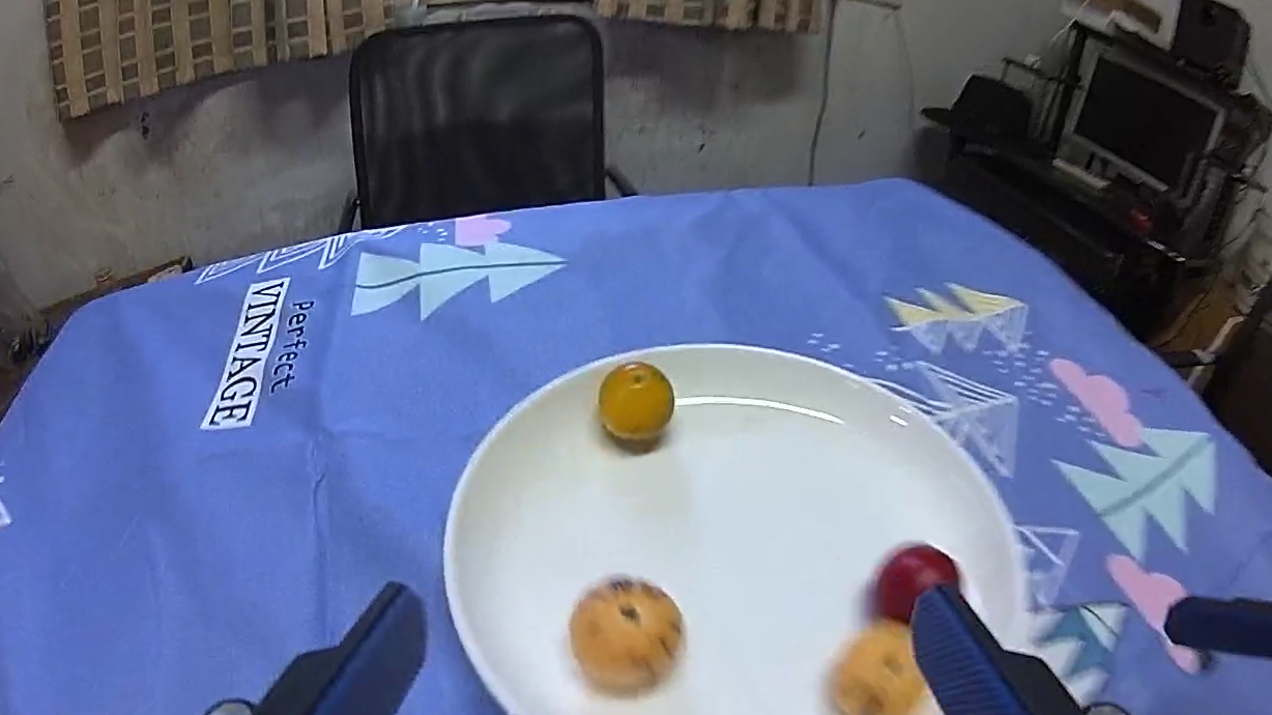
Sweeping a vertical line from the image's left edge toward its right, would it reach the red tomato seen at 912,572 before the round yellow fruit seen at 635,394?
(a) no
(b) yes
(a) no
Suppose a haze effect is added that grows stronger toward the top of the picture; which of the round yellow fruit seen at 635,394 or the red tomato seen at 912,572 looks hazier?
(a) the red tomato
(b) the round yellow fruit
(b) the round yellow fruit
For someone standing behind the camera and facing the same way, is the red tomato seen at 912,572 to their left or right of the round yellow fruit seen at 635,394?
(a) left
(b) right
(b) right
